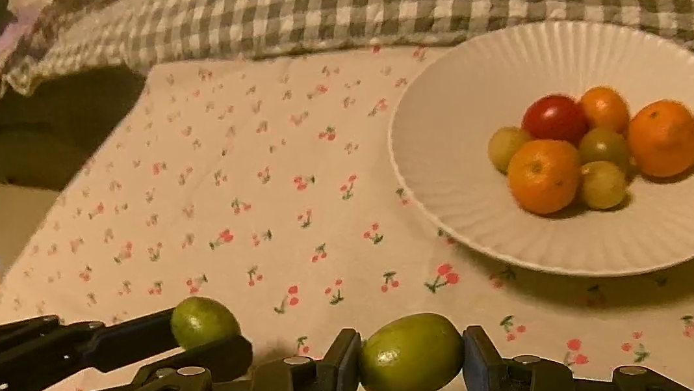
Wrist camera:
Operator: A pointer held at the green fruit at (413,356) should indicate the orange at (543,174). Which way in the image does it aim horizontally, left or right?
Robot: Right
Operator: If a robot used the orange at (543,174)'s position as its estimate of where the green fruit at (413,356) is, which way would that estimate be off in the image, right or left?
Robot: Right
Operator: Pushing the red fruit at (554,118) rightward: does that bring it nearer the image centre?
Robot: No
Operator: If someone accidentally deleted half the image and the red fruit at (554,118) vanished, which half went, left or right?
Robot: Right
